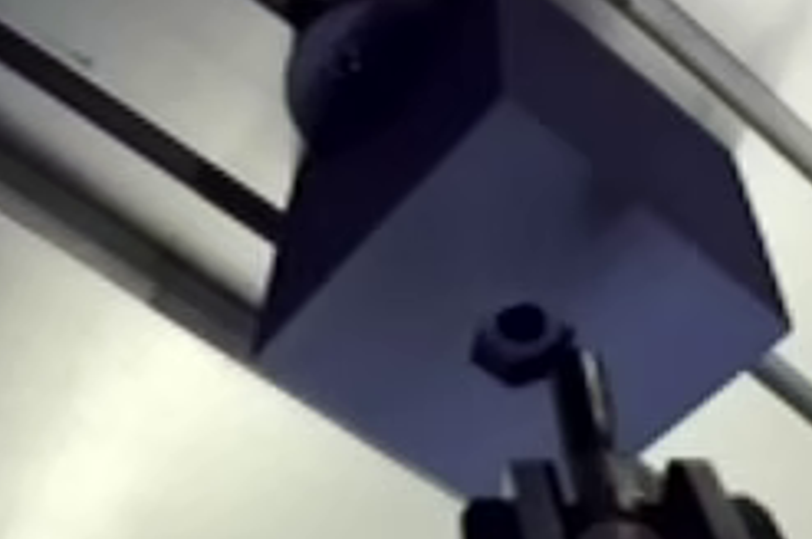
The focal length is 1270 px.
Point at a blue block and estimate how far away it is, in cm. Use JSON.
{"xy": [481, 152], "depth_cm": 21.2}
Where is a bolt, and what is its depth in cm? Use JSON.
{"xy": [586, 432], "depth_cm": 18.8}
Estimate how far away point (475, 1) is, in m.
0.249
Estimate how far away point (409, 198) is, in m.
0.217
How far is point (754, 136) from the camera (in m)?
0.282
